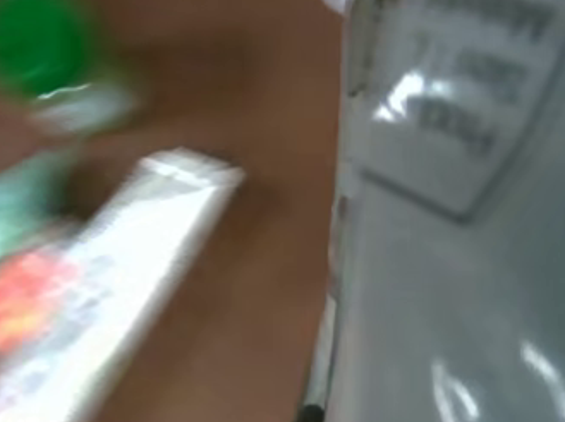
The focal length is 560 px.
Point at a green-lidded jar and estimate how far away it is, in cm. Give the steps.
Pixel: (36, 54)
Edge pixels: (2, 89), (96, 34)
Apparent span = √((96 − 2)² + (89 − 34)²) = 109 px
True span ≈ 6.5 cm
Distance from the camera = focal length × true span ÷ apparent span = 560 × 6.5 ÷ 109 = 33.4 cm
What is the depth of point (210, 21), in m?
0.423
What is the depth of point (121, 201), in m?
0.361
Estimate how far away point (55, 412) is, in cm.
32.2
